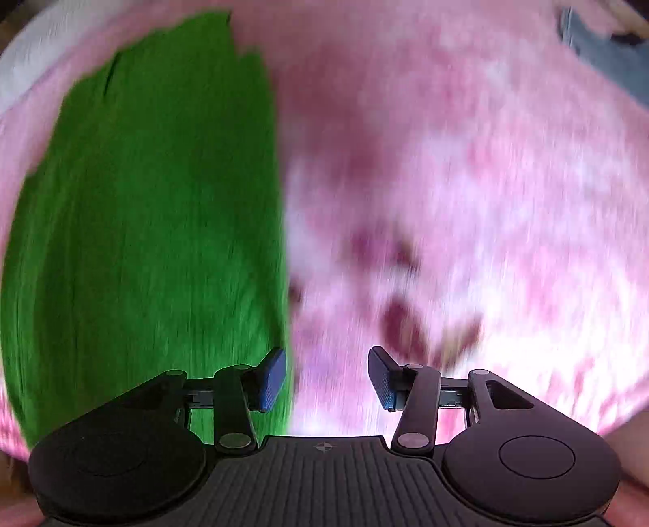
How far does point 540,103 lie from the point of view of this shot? 199 mm.
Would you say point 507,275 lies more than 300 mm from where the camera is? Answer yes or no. No.
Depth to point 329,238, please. 189 mm.
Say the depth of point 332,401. 168 mm.
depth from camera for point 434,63 219 mm.
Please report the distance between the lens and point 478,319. 168 mm.
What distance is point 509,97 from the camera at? 203 mm.
